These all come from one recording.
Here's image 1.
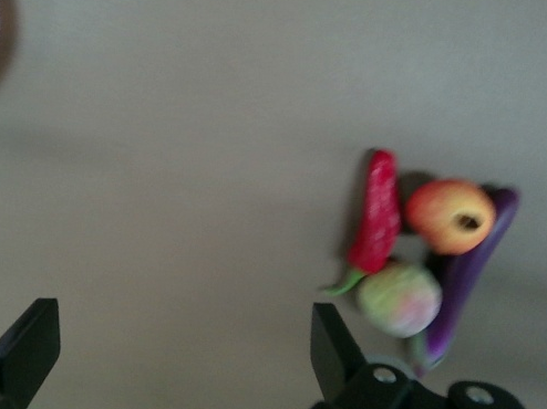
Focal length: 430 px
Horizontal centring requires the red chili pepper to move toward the left.
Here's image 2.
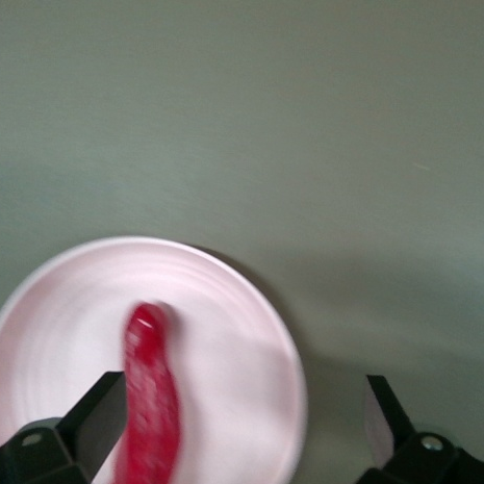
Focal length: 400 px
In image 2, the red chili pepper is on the left.
